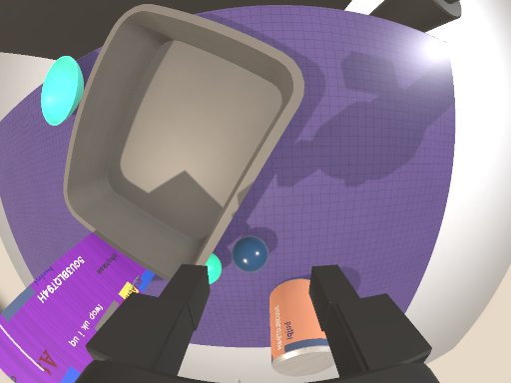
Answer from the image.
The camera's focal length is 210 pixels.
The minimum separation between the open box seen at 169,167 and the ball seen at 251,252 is 2.2 cm.
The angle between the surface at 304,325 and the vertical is 0 degrees.
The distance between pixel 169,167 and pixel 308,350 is 22.7 cm.
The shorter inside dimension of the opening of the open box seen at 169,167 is 14.4 cm.
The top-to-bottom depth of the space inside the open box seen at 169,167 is 6.9 cm.
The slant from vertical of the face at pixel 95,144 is 0 degrees.
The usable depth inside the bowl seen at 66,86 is 3.2 cm.
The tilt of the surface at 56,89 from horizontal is 50 degrees.
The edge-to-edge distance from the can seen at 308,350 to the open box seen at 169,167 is 10.7 cm.
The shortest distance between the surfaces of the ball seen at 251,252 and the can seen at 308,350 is 5.1 cm.
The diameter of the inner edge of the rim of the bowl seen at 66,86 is 8.4 cm.
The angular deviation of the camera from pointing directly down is 18 degrees.
